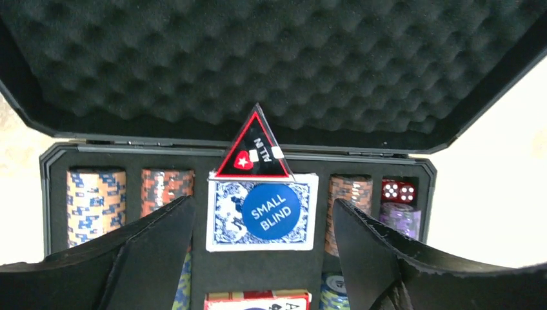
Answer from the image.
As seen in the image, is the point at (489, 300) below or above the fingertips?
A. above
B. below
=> B.
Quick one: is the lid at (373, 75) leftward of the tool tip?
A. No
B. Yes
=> A.
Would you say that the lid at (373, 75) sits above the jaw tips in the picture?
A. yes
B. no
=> A.
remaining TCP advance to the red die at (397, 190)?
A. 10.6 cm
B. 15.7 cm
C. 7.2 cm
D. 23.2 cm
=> C.
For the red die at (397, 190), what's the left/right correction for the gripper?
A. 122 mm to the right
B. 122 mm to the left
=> A.
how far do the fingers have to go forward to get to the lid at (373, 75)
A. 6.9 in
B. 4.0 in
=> B.
